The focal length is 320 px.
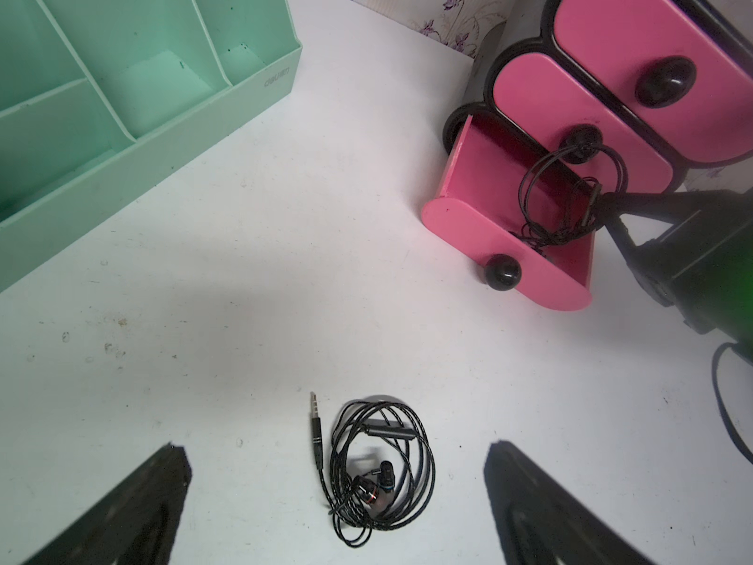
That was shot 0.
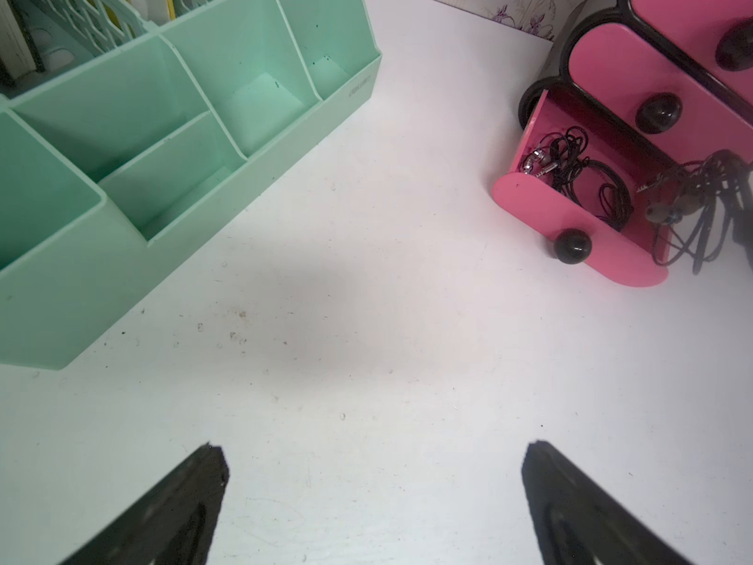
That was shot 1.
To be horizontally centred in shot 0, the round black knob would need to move left.
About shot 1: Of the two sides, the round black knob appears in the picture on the right.
